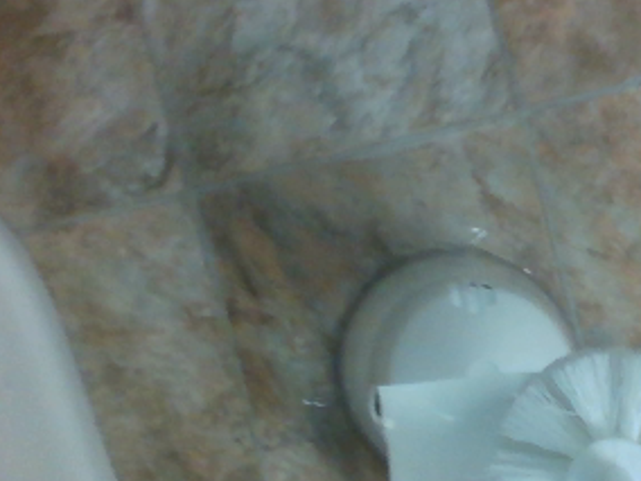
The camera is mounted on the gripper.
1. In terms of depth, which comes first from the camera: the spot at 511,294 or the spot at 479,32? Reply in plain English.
In this photo, of the spot at 511,294 and the spot at 479,32, the one closer to the camera is the spot at 511,294.
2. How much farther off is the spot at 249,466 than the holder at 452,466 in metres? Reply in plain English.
How much farther the spot at 249,466 is than the holder at 452,466 from the camera: 0.121 metres.
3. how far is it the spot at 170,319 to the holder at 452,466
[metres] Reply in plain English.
Going straight from the spot at 170,319 to the holder at 452,466 covers 0.207 metres.
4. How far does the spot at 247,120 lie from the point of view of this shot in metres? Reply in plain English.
The spot at 247,120 has a depth from the camera of 0.791 metres.
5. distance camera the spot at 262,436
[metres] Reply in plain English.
Looking through the camera, the spot at 262,436 is about 0.782 metres away.
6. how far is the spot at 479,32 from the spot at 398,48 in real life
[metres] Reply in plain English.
The Euclidean distance from the spot at 398,48 to the spot at 479,32 measures 0.047 metres.
